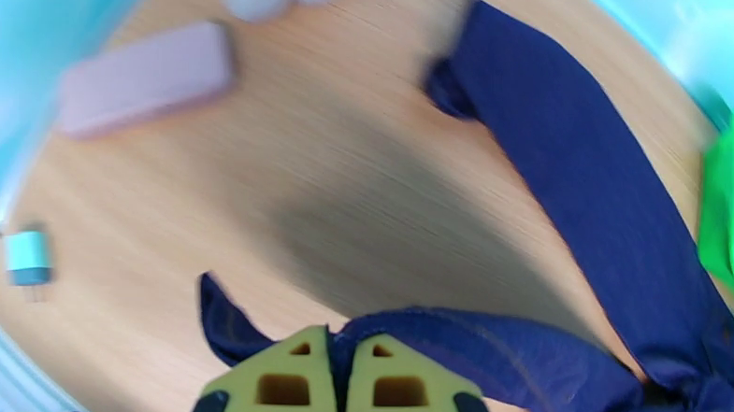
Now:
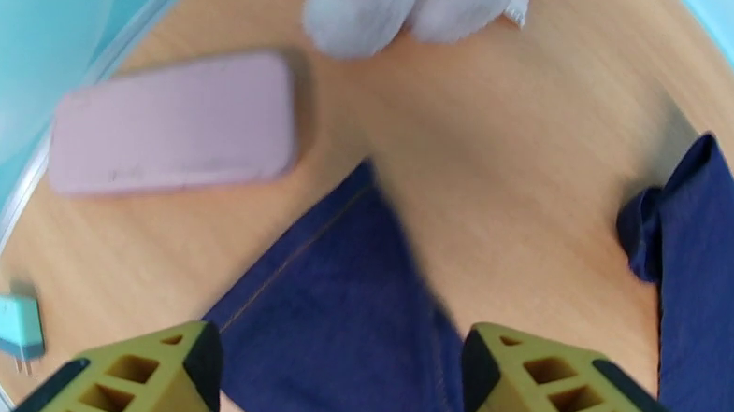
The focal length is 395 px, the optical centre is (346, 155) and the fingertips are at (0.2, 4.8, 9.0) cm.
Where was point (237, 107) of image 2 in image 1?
[190, 53]
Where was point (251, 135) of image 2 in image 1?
[200, 68]
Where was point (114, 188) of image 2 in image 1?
[113, 117]
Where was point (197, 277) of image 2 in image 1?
[171, 174]
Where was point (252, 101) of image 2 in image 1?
[199, 48]
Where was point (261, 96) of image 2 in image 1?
[205, 45]
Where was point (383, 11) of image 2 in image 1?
out of view
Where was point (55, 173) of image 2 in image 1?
[68, 119]
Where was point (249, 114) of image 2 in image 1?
[198, 56]
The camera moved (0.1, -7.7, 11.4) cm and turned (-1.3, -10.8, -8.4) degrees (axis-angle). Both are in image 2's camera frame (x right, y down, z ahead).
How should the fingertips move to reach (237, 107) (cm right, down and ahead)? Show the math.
Same point in image 1: (190, 53)
Lens distortion: too large to triangulate
Depth by eye ≈ 19.5 cm
Right of the camera = (x − centre x) × depth ÷ focal length = (237 − 346) × 19.5 ÷ 395 = -5.4 cm
Down from the camera = (y − centre y) × depth ÷ focal length = (107 − 155) × 19.5 ÷ 395 = -2.4 cm
Offset = (right, down, depth) − fingertips = (-5.4, -2.4, 19.5) − (0.2, 4.8, 9.0) = (-5.6, -7.2, 10.5) cm
Between the fingers? no
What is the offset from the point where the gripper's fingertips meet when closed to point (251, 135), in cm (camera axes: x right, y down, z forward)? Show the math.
Same point in image 1: (200, 68)
Lens distortion: too large to triangulate
Depth by eye ≈ 19.2 cm
Right of the camera = (x − centre x) × depth ÷ focal length = (251 − 346) × 19.2 ÷ 395 = -4.6 cm
Down from the camera = (y − centre y) × depth ÷ focal length = (135 − 155) × 19.2 ÷ 395 = -1.0 cm
Offset = (right, down, depth) − fingertips = (-4.6, -1.0, 19.2) − (0.2, 4.8, 9.0) = (-4.8, -5.8, 10.2) cm
Between the fingers? no
